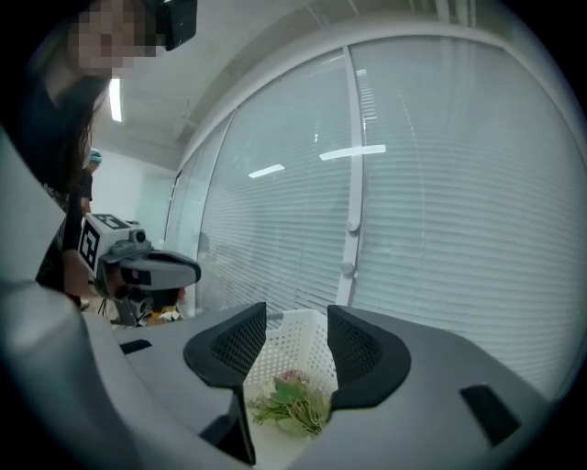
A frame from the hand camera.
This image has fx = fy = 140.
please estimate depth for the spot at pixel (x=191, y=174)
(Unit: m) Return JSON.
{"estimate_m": 1.469}
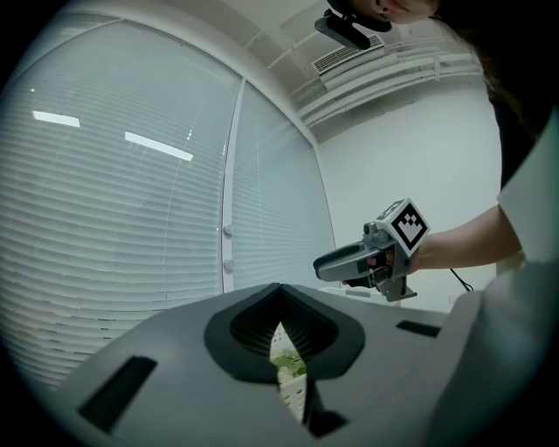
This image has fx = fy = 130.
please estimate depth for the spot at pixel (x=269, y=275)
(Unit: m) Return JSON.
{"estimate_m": 0.502}
